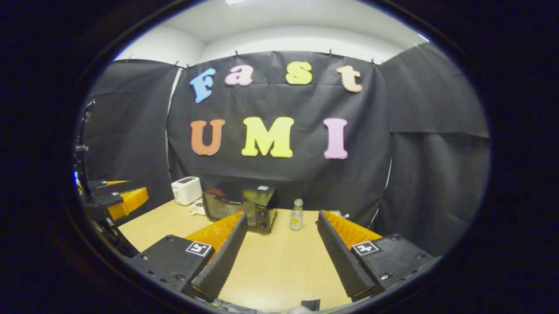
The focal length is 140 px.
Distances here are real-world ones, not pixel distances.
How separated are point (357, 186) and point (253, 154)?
2.517 ft

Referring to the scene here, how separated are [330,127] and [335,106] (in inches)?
7.93

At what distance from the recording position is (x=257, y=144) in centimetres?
94.7

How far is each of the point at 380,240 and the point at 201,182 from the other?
3.507 ft

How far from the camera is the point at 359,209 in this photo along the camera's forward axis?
86.2 centimetres

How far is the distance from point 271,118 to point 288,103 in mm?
180

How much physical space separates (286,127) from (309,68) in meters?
0.634

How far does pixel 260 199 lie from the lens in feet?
1.954

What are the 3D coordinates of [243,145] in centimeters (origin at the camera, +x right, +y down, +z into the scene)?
(-25.2, -11.4, 92.6)

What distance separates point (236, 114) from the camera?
2.948ft

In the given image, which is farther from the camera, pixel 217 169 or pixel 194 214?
pixel 217 169

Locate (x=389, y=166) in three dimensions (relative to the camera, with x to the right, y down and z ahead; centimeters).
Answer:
(79.4, 4.8, 79.6)

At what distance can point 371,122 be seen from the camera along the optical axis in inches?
32.56

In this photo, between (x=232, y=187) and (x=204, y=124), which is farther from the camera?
(x=204, y=124)

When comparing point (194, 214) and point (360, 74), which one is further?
point (360, 74)

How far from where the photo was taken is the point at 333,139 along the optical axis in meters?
0.876

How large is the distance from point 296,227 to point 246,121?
81.5cm

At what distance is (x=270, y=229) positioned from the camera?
0.592 m

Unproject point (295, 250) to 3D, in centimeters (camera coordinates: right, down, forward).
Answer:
(6.1, 42.9, 47.6)

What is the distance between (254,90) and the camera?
0.920m

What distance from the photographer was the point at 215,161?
2.984ft
